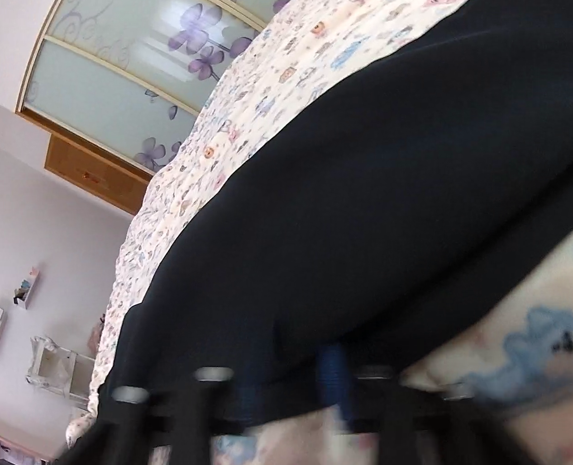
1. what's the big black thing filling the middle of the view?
a black piece of clothing or fabric
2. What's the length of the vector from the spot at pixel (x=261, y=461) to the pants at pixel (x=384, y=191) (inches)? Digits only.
5.5
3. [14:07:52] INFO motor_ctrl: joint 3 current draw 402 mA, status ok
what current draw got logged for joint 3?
402 mA
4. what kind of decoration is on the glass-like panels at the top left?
they have purple flowers with curly swirls on them.
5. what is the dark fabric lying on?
it's lying on a light sheet with a colorful print.
